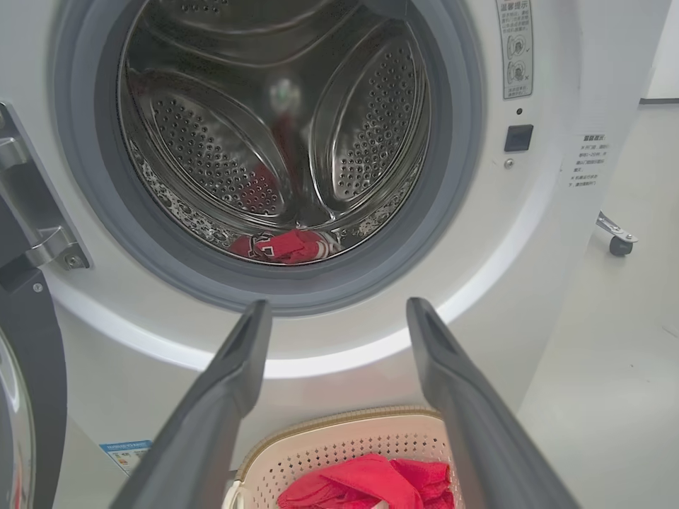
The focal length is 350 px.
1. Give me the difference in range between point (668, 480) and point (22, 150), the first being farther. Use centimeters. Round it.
Point (668, 480) is farther by 22 cm.
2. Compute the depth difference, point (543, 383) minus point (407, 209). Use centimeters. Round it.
By about 26 cm.
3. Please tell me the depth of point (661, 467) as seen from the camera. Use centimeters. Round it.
Close to 46 cm.
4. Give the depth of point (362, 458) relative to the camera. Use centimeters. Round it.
Around 41 cm.
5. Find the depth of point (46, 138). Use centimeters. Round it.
It's roughly 22 cm from the lens.
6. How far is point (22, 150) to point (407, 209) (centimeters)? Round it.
Approximately 30 cm.
